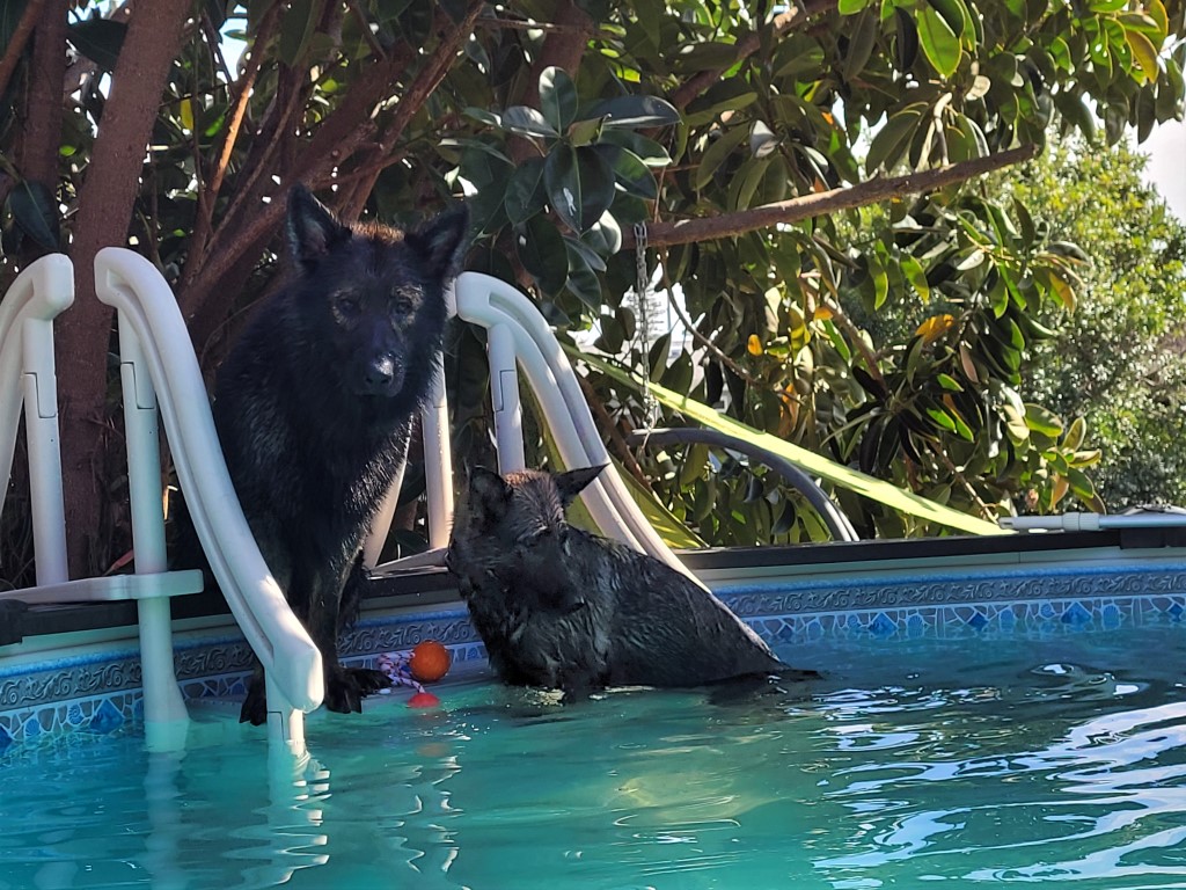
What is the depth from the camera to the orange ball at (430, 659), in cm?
474.2
